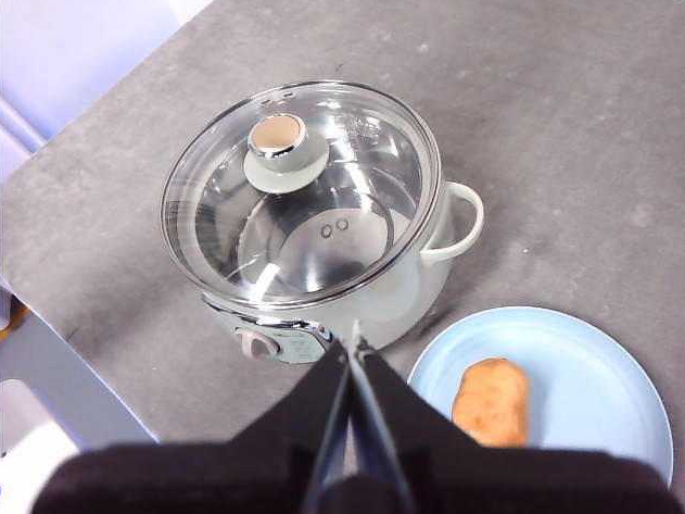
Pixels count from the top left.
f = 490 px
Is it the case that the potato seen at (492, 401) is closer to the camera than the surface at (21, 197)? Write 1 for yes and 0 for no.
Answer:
1
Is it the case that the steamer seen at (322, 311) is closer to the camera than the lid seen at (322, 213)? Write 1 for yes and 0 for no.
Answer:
1
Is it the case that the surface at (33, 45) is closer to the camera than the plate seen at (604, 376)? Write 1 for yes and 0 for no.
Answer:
0
